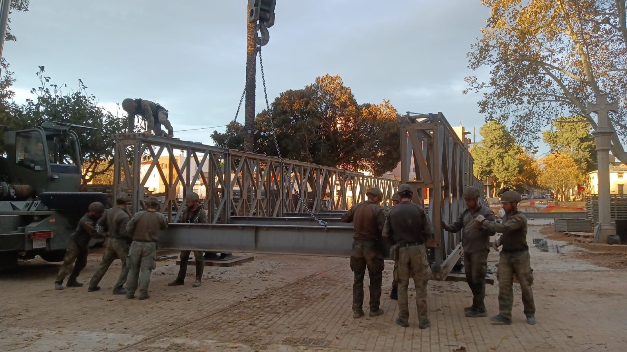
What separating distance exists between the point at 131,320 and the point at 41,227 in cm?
408

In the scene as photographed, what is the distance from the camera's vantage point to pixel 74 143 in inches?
449

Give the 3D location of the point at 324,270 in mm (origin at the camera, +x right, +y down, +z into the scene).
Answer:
(254, 2279, 10719)

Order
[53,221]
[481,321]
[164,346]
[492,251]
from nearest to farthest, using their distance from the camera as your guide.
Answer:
[164,346] → [481,321] → [53,221] → [492,251]

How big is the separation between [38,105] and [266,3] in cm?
1021

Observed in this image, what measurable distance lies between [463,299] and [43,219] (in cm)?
813

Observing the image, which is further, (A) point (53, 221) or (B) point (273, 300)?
(A) point (53, 221)

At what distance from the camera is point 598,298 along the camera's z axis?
7.53m

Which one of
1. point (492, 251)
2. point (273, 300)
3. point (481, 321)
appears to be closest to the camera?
point (481, 321)

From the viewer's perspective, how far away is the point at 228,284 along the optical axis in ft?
29.2

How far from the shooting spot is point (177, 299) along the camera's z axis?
7523 millimetres

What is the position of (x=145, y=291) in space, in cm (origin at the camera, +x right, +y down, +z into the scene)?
(-283, 196, 753)

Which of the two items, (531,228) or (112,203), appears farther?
(531,228)

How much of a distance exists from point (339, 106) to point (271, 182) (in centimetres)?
1314

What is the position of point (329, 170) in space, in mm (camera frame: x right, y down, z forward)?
(612, -224, 17000)

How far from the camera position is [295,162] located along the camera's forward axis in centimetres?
1424

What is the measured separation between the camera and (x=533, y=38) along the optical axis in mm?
16562

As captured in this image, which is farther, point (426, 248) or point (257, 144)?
point (257, 144)

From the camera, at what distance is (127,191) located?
9047 mm

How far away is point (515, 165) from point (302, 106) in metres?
40.1

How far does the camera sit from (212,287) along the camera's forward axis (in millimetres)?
8562

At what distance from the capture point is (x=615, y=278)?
30.9 ft

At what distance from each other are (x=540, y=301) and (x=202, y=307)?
5.46m
